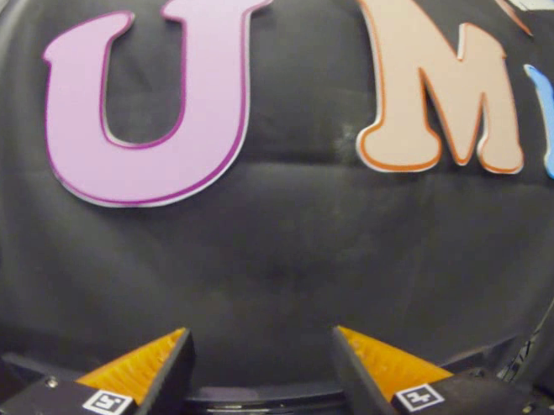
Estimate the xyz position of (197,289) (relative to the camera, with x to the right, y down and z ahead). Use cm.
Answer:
(-8.9, 10.5, 28.7)

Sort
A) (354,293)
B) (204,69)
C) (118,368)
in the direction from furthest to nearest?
(354,293)
(204,69)
(118,368)

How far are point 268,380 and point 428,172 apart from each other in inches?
15.01

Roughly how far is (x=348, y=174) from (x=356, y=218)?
2.17 inches

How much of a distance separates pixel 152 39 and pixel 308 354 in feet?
1.613

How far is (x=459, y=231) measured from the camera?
0.311 m

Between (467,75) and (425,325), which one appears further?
(425,325)

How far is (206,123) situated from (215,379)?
1.243 ft

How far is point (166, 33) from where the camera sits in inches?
9.16

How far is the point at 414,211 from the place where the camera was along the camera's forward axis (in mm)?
296

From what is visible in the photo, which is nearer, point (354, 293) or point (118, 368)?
point (118, 368)

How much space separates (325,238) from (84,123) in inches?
12.13

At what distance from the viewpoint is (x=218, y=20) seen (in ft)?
0.751

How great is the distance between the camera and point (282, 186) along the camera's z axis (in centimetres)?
27.6

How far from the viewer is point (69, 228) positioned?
26.0cm

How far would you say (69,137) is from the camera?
23.9 cm

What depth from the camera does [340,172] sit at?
10.97 inches

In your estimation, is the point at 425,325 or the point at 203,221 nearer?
the point at 203,221

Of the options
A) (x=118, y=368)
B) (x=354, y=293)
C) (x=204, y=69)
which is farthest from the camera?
(x=354, y=293)

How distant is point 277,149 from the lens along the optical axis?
268 millimetres

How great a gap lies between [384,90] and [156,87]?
0.237m

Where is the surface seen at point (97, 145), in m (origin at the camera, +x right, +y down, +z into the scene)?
(-0.192, -0.080, 0.246)

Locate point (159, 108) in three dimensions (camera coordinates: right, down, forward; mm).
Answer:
(-120, -119, 250)
